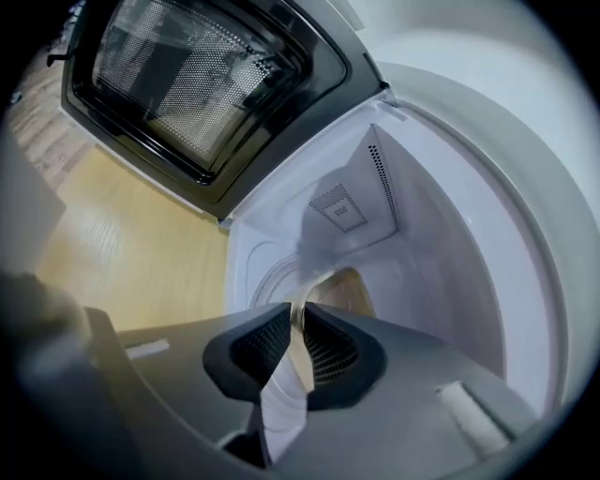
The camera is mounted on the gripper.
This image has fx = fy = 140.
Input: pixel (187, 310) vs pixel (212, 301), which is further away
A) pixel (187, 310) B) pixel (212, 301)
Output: B
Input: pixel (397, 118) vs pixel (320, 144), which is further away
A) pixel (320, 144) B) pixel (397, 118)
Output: A
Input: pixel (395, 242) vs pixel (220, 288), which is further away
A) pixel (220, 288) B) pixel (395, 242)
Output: B
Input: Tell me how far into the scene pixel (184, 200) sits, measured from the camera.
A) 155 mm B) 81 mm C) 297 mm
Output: A
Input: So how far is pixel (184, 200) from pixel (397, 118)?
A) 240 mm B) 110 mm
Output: A
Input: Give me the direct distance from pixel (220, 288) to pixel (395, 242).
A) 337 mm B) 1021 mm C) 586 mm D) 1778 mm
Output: A
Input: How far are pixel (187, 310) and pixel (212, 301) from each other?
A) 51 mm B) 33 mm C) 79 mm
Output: B
